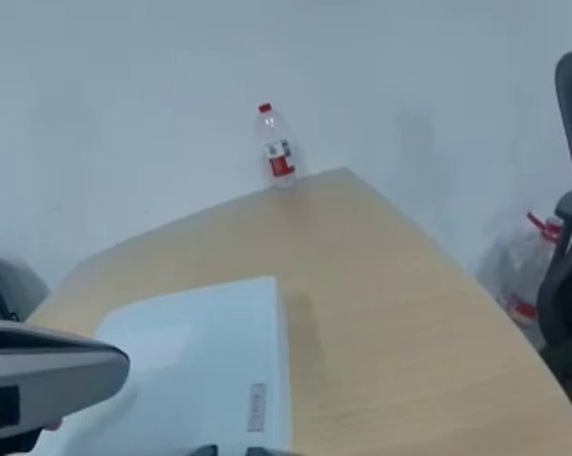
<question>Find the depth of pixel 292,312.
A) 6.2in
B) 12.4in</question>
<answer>B) 12.4in</answer>
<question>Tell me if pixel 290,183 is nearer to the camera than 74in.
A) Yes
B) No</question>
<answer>A) Yes</answer>
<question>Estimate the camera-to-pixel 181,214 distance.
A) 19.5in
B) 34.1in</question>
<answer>B) 34.1in</answer>
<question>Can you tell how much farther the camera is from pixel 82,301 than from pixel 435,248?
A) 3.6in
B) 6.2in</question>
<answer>B) 6.2in</answer>
